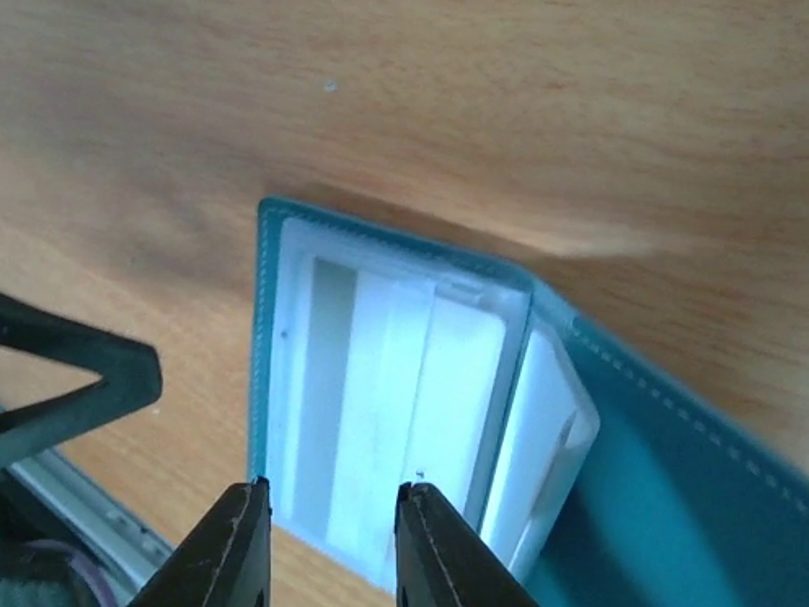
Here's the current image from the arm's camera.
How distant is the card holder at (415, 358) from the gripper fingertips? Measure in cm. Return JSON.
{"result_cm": 6.0}

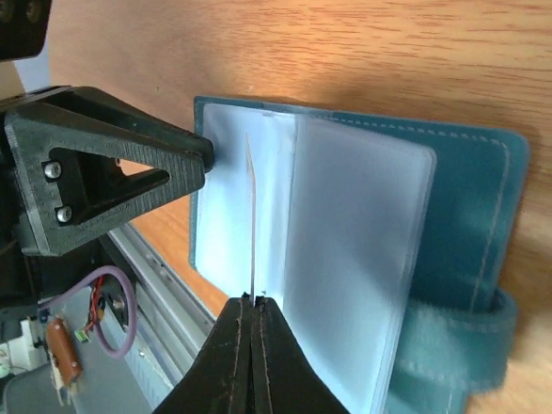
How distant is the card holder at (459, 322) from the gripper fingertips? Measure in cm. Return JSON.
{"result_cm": 5.2}

